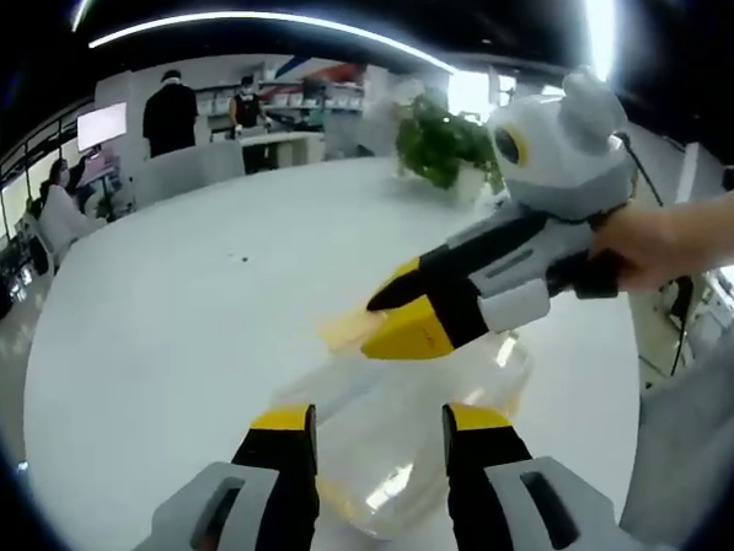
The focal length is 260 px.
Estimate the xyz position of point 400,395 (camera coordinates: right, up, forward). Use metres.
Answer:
(0.028, -0.104, 0.208)

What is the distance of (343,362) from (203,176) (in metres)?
0.865

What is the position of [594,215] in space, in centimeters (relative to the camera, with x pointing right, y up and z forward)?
(10.5, 2.9, 8.4)

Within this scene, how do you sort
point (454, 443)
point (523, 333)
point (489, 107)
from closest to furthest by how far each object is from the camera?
point (454, 443) → point (523, 333) → point (489, 107)

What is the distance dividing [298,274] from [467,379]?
247mm

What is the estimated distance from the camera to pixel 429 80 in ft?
14.390

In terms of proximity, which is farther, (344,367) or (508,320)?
(344,367)

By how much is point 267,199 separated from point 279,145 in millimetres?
3005

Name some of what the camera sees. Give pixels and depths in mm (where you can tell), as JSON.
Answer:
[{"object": "yellow latch", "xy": [348, 329], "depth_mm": 177}, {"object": "white table", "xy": [164, 320], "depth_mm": 249}, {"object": "clear container", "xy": [403, 437]}]

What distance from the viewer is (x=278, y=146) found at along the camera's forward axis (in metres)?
3.041

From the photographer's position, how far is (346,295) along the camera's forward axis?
316 millimetres

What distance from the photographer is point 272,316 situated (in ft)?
0.907

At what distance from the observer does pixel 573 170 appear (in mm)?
78

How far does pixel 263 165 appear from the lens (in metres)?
3.268

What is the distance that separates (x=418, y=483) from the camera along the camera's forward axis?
0.463ft

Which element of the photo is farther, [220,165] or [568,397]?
[220,165]

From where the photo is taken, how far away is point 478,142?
1.812ft

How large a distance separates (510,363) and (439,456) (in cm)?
13.4
